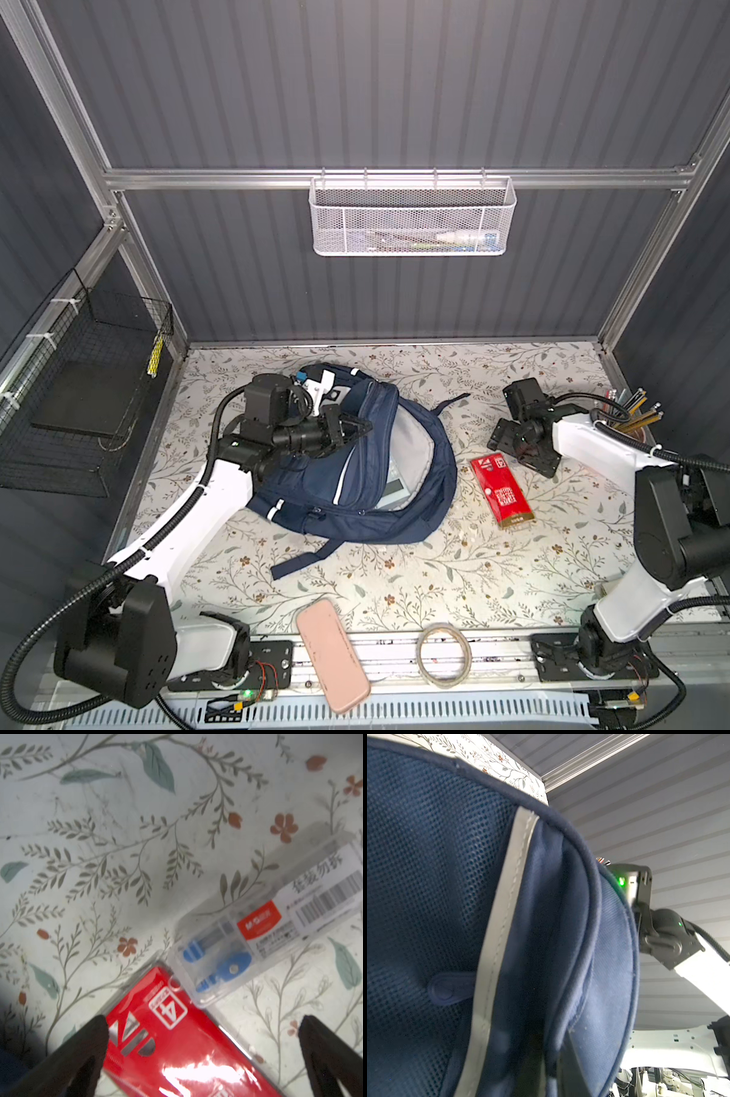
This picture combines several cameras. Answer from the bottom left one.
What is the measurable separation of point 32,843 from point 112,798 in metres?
0.066

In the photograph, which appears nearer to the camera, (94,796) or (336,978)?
(336,978)

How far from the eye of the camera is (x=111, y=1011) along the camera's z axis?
0.521 ft

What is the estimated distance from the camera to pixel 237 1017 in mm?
139

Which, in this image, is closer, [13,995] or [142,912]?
[142,912]

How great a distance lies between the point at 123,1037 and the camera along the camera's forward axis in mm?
151

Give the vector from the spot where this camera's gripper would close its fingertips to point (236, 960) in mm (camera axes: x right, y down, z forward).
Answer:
(22, -22, 26)

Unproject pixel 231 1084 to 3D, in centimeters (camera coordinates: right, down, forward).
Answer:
(3.4, 10.7, 13.7)

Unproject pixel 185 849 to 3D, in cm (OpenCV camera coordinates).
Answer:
(0.3, -4.1, 13.5)

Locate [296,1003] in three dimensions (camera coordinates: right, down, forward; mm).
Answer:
(77, 55, 129)

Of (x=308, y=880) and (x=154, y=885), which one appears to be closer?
(x=308, y=880)

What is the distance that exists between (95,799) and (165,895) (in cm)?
7.7

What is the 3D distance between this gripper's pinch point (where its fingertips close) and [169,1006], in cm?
5.2

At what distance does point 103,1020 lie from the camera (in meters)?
0.096

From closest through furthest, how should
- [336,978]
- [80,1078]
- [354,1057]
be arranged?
[354,1057] → [80,1078] → [336,978]

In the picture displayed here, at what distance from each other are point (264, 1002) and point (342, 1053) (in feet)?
0.236

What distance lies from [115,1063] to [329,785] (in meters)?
0.223

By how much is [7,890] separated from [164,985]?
0.132 meters

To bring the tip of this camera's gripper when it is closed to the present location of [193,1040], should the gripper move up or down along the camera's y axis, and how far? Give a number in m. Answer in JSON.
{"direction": "down", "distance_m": 0.031}

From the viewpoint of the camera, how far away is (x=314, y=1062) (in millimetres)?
80

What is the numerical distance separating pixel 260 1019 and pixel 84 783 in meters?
0.192

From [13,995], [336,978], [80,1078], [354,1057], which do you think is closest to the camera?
[354,1057]

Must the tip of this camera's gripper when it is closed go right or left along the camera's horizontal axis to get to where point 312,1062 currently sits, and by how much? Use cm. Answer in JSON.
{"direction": "right", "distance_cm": 4.4}

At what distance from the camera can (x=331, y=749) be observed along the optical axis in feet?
0.361

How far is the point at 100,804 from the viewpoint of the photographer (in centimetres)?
14.4

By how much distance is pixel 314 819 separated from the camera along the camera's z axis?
11.6 cm

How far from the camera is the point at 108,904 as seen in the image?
0.493 feet
